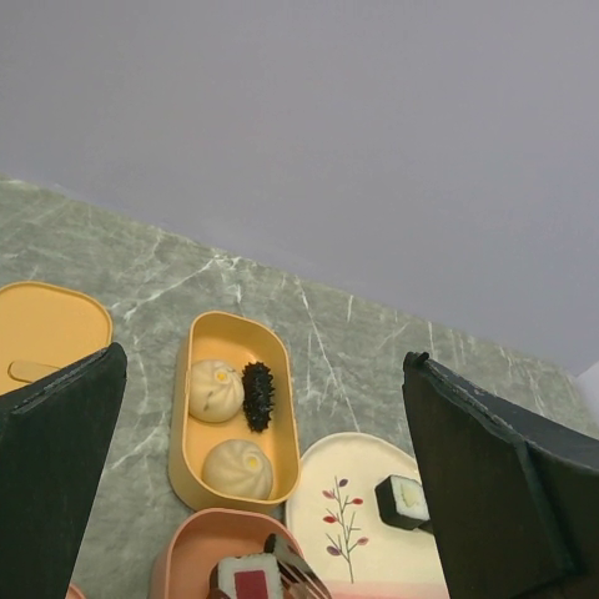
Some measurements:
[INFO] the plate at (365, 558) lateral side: Right
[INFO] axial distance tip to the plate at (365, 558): 15 millimetres
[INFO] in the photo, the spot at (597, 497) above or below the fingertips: Below
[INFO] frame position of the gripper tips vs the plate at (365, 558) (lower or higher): Higher
